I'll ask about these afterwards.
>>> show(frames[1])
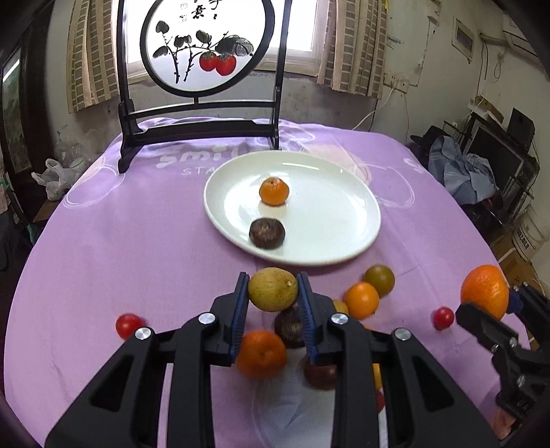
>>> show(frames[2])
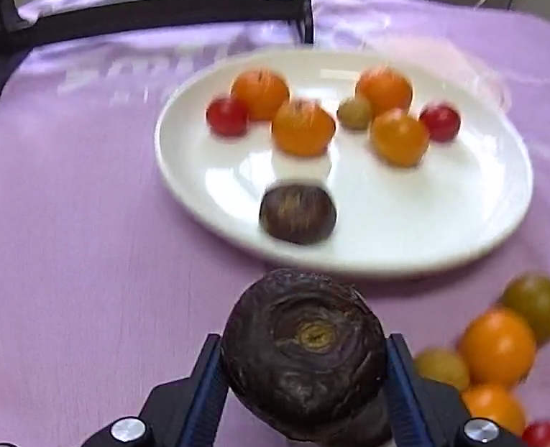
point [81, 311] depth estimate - 8.6 in.
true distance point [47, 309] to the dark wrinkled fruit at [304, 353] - 7.0 in.
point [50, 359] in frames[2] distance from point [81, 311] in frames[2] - 1.3 in.
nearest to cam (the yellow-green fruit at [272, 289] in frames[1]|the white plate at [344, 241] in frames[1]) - The yellow-green fruit.
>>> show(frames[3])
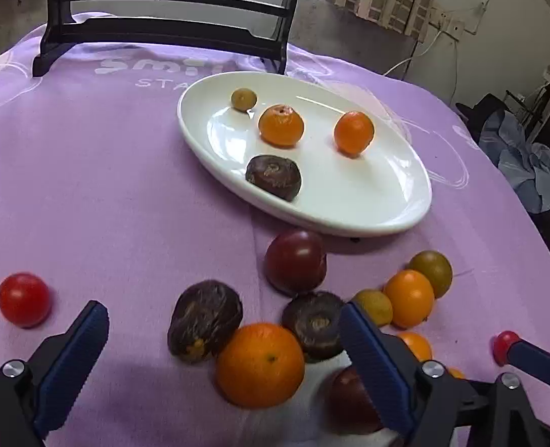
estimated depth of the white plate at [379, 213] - 10.7 in.
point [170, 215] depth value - 8.1 in.
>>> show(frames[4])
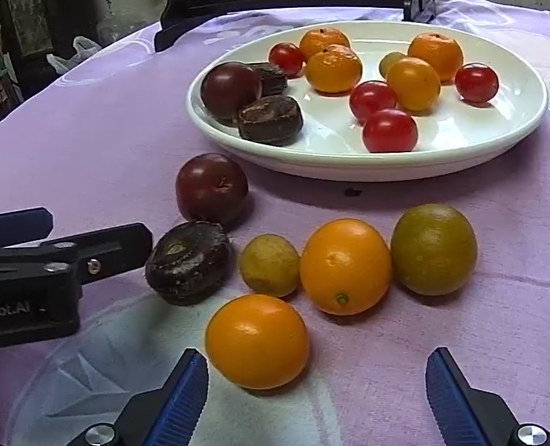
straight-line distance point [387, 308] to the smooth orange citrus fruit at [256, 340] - 2.4 in.
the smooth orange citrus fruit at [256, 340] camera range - 5.2 in.
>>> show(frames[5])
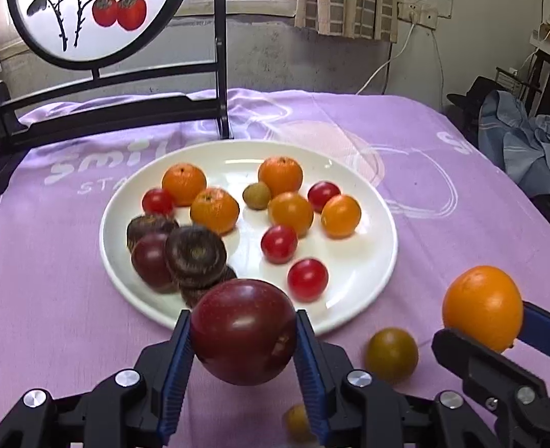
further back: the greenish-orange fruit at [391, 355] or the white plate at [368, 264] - The white plate.
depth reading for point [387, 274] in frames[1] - 8.1 in.
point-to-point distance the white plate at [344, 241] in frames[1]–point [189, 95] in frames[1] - 15.9 in.
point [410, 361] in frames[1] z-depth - 1.9 in.
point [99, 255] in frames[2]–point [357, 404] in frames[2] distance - 7.6 in.
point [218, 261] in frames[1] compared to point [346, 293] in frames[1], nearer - Point [346, 293] in frames[1].
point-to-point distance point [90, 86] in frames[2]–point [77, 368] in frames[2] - 11.1 in.
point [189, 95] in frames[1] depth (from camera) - 13.9 in.
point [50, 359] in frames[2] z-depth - 7.8 in.
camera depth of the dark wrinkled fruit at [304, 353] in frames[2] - 4.1 in.
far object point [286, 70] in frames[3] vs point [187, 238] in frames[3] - Point [286, 70] in frames[3].
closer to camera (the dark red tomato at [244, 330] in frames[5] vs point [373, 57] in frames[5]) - The dark red tomato at [244, 330] in frames[5].
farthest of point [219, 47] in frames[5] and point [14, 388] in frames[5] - Point [219, 47] in frames[5].
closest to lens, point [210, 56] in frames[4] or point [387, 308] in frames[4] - Point [387, 308] in frames[4].
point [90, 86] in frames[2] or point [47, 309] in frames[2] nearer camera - Point [47, 309] in frames[2].
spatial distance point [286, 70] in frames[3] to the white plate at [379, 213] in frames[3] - 12.1 in.
